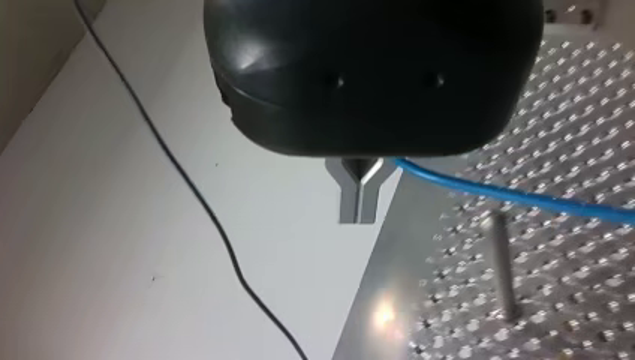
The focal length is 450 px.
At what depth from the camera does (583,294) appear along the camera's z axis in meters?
0.313

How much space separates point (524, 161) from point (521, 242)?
0.072 meters

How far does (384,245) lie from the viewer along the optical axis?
387 millimetres

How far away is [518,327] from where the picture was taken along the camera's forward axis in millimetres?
319

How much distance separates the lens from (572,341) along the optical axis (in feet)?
0.993

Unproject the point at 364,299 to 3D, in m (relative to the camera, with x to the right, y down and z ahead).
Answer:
(0.034, 0.085, 0.370)

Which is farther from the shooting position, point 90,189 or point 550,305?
point 90,189

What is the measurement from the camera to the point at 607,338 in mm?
296

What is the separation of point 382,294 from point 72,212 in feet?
1.882

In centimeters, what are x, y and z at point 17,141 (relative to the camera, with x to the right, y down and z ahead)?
(-59.8, -10.2, 89.3)

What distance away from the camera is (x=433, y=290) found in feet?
1.158

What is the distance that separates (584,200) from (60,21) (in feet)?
3.413

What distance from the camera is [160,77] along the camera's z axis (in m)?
0.821

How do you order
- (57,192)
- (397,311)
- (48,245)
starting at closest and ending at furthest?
(397,311) → (48,245) → (57,192)

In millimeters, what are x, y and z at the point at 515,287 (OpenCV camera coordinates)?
(140, 68, 332)

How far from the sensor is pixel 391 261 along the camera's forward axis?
37.7cm

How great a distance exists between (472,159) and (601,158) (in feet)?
0.312

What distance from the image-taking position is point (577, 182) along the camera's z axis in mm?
352

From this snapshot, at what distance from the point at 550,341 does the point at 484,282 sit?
0.187 feet

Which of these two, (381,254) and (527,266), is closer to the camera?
(527,266)

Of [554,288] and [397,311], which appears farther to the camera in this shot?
[397,311]

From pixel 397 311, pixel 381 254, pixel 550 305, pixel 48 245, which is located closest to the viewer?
pixel 550 305

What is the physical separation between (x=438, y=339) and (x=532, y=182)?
0.146m
